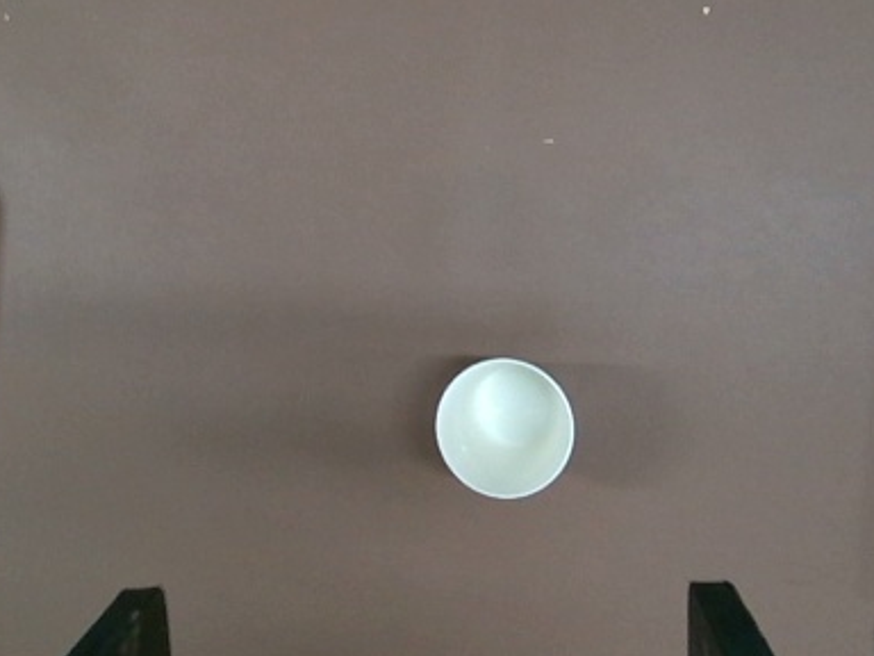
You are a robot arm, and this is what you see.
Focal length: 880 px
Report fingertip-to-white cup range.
37.2 cm

